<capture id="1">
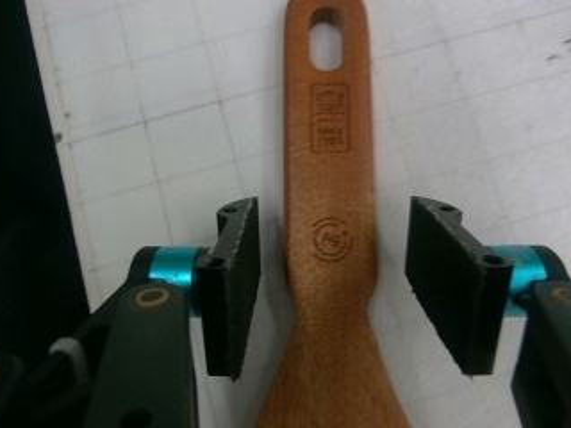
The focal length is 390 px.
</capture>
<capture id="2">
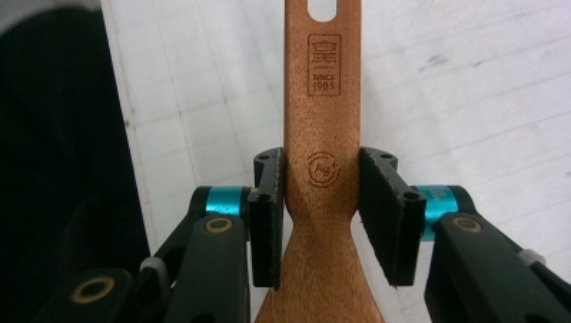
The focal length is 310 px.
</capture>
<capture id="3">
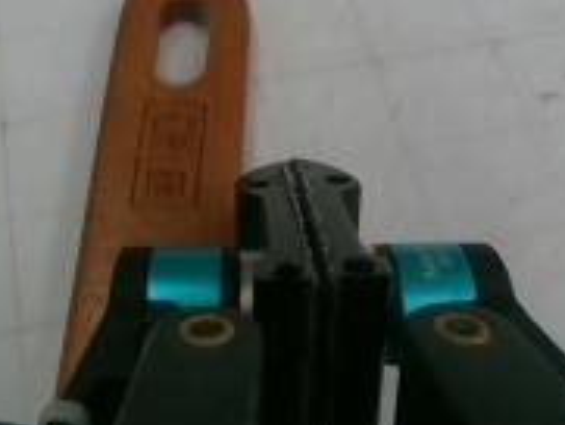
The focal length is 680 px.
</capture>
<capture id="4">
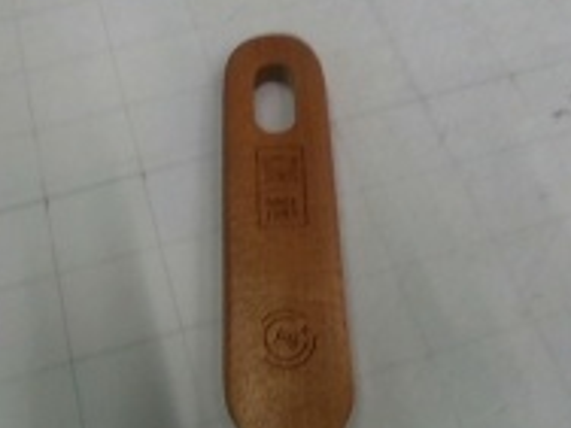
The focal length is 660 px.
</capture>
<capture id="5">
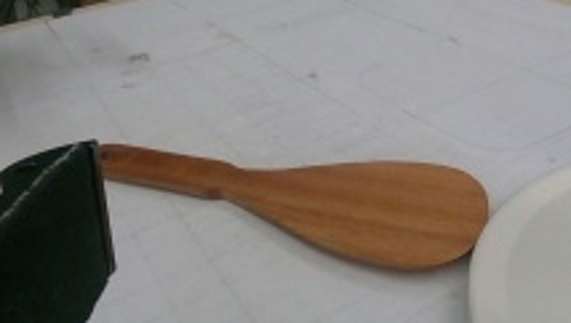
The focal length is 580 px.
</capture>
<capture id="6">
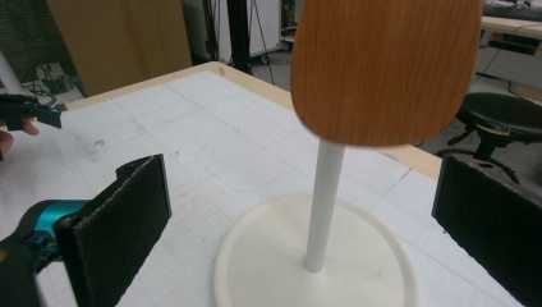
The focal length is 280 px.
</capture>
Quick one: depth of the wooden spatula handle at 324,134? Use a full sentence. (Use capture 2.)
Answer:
The scene depth at the wooden spatula handle at 324,134 is 3.6 inches.
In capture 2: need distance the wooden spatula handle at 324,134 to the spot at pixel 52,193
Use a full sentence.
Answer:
A straight line from the wooden spatula handle at 324,134 to the spot at pixel 52,193 would be 8.0 inches long.
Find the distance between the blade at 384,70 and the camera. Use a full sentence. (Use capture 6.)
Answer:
The estimated depth of the blade at 384,70 from the camera is 5.5 inches.
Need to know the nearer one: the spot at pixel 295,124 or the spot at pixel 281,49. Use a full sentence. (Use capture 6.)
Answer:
Out of the spot at pixel 295,124 and the spot at pixel 281,49, closest to the camera is the spot at pixel 295,124.
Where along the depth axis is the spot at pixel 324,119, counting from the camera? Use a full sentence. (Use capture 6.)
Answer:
The scene depth at the spot at pixel 324,119 is 6.4 inches.
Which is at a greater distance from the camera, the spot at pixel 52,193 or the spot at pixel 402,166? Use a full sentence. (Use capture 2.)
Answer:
As for the spot at pixel 52,193 and the spot at pixel 402,166, the farther away is the spot at pixel 52,193.
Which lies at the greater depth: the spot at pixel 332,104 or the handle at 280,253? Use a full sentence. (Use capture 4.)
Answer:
Looking at the spot at pixel 332,104 and the handle at 280,253, the one further back is the spot at pixel 332,104.
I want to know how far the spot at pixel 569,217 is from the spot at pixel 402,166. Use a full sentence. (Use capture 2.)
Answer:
Measured in 3D, the distance from the spot at pixel 569,217 to the spot at pixel 402,166 is 3.0 inches.
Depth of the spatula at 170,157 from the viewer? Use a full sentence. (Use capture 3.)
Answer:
The camera is separated from the spatula at 170,157 by 4.4 inches.
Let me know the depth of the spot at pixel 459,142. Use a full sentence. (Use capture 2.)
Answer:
The spot at pixel 459,142 lies at roughly 5.8 inches from the camera.
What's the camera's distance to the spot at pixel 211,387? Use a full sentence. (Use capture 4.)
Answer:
The photo places the spot at pixel 211,387 at a depth of 5.3 inches.
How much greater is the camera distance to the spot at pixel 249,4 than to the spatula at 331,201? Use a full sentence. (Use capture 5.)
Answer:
Subtracting the depth of the spatula at 331,201 from that of the spot at pixel 249,4 gives 12.4 inches.
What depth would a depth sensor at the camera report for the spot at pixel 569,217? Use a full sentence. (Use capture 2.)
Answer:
Relative to the camera, the spot at pixel 569,217 sits at a depth of 5.4 inches.
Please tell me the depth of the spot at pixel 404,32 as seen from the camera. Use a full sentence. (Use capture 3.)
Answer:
The photo places the spot at pixel 404,32 at a depth of 5.3 inches.
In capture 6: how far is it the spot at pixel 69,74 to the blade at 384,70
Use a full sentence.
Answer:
The real-world distance between the spot at pixel 69,74 and the blade at 384,70 is approximately 103.6 inches.
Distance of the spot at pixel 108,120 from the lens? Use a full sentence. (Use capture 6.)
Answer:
The spot at pixel 108,120 has a depth from the camera of 22.5 inches.
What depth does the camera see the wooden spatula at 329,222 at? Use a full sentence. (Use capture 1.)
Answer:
The wooden spatula at 329,222 is at a depth of 4.0 inches.
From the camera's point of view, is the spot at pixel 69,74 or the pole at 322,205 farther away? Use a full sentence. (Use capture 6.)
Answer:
Depth comparison of the pole at 322,205 and the spot at pixel 69,74: the farther is the spot at pixel 69,74.
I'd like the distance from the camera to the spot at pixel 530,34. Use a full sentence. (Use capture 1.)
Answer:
The camera sees the spot at pixel 530,34 at a depth of 4.5 inches.
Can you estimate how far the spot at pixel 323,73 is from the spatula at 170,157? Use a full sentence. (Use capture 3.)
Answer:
A straight line from the spatula at 170,157 to the spot at pixel 323,73 would be 1.4 inches long.
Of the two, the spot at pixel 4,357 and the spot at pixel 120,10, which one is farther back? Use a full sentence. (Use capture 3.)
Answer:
Ranking the spot at pixel 4,357 and the spot at pixel 120,10 by depth, the farther comes out as the spot at pixel 120,10.
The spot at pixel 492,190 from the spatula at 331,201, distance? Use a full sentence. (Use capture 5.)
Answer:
In the real scene, the spot at pixel 492,190 and the spatula at 331,201 are separated by 3.0 inches, point to point.
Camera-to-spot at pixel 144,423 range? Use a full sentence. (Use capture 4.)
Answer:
The camera sees the spot at pixel 144,423 at a depth of 5.1 inches.
